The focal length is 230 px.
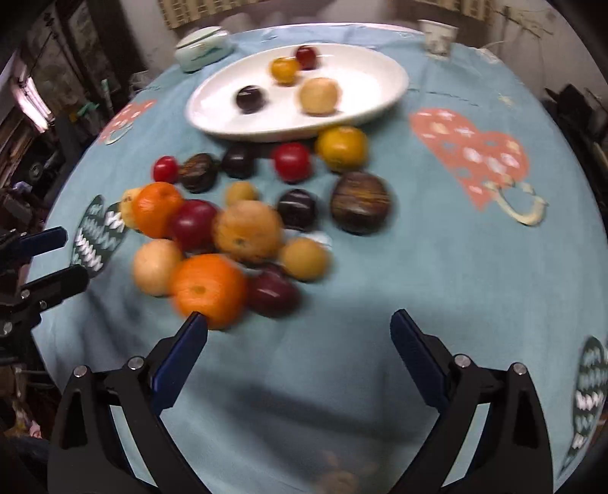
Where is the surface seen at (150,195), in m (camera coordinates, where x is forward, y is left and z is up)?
(0.148, 0.115, 0.041)

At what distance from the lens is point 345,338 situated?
0.414ft

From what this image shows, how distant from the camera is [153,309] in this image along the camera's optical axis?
14.7 centimetres

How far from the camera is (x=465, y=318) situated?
0.387 feet

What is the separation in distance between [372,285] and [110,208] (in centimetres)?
28.7

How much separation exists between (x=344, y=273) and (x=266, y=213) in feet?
0.20

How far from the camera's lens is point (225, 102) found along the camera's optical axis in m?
0.24

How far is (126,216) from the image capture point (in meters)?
0.16

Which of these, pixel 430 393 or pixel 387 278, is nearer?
pixel 430 393

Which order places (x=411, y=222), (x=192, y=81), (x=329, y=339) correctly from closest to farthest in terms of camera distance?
(x=329, y=339), (x=411, y=222), (x=192, y=81)

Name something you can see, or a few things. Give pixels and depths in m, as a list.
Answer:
- orange [209,291]: 0.117 m

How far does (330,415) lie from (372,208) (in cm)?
12.6

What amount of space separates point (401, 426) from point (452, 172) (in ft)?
0.64

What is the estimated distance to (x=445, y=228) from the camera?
14.5 cm

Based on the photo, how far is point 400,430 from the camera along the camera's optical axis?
0.10 metres

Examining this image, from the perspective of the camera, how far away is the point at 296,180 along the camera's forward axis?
16.9cm

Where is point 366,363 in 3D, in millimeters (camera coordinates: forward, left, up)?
(118, -37, -66)

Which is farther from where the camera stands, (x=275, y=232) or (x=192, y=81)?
(x=192, y=81)
